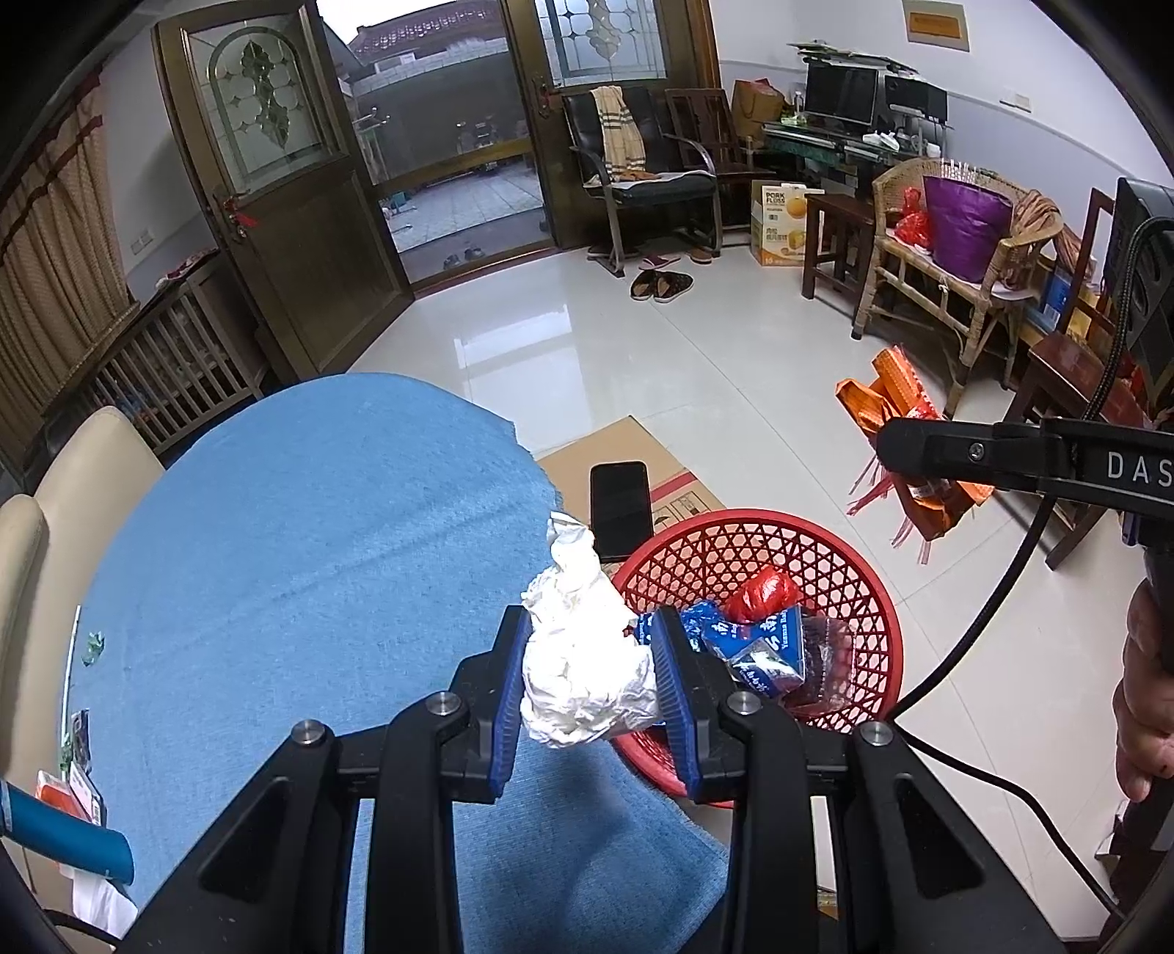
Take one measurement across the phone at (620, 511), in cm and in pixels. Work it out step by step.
Real size ≈ 7.6 cm
Edges: (590, 514), (650, 509)
Apparent size = √((650 − 590)² + (514 − 509)²) = 60 px
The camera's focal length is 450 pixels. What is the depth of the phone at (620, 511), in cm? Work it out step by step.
Distance from the camera = focal length × real size / apparent size = 450 × 7.6 / 60 = 57.0 cm
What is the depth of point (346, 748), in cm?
6.8
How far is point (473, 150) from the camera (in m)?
1.903
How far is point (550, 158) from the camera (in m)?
1.943
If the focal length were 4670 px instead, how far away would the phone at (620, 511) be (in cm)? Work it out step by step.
Distance from the camera = focal length × real size / apparent size = 4670 × 7.6 / 60 = 591.5 cm
